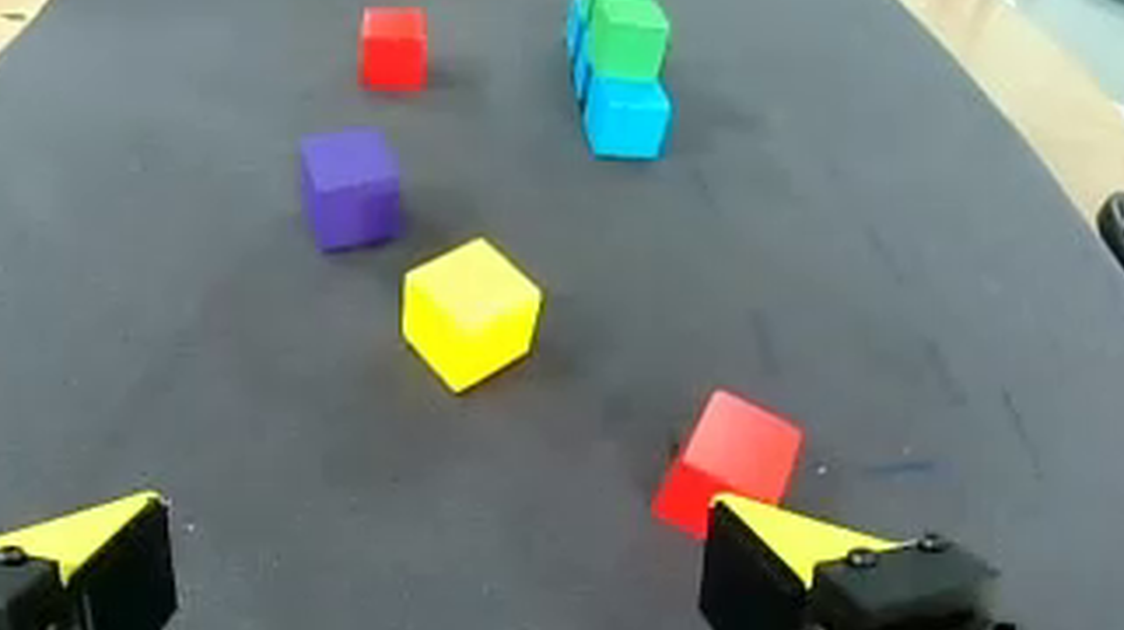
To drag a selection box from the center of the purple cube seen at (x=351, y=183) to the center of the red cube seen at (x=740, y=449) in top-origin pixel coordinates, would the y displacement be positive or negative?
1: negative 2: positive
2: positive

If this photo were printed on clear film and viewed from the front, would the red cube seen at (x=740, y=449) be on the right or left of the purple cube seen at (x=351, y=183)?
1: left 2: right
2: right

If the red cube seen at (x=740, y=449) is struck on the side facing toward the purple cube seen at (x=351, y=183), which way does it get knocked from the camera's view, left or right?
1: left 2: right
2: right

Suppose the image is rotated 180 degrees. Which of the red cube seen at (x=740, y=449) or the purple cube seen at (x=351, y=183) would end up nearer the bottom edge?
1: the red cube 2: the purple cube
2: the purple cube

